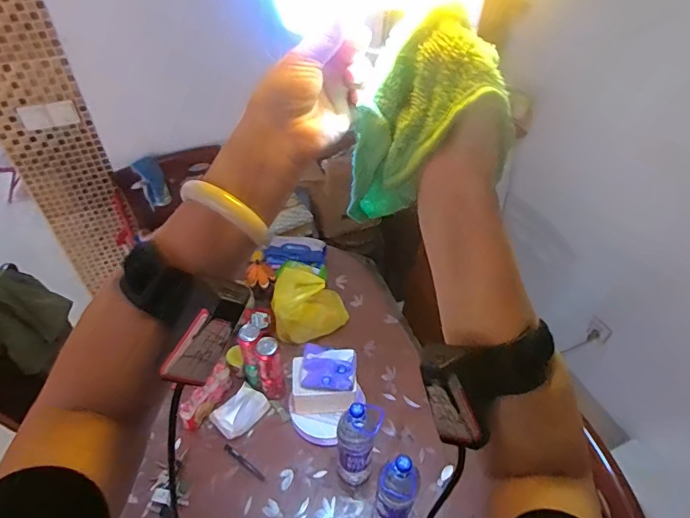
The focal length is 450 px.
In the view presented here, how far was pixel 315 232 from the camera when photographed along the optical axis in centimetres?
202.0

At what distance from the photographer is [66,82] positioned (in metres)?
1.45

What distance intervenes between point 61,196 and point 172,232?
5.550 feet

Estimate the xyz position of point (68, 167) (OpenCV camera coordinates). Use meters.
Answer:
(-0.998, -0.329, 1.629)

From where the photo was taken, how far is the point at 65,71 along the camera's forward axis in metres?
1.43

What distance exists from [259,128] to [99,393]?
0.643 feet

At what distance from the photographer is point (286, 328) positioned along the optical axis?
49.49 inches

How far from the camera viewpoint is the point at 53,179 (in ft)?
5.37

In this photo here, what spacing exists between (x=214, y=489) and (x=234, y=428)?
0.14 meters

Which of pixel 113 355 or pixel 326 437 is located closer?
pixel 113 355

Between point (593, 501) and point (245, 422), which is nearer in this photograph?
point (593, 501)

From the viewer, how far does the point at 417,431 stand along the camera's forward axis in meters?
1.21

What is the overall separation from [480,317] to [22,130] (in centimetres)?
171.5

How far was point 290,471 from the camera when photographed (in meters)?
1.12

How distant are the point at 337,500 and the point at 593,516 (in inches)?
36.67

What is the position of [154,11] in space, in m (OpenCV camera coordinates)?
(-0.709, -0.925, 1.680)

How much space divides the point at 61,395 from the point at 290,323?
0.98 m

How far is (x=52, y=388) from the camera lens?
0.28m

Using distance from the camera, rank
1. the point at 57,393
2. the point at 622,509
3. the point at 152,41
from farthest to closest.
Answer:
the point at 152,41, the point at 622,509, the point at 57,393

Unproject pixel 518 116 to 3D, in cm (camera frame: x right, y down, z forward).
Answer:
(61.6, -50.8, 160.0)

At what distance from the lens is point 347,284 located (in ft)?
5.20

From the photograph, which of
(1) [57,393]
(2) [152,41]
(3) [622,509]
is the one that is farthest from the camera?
(2) [152,41]
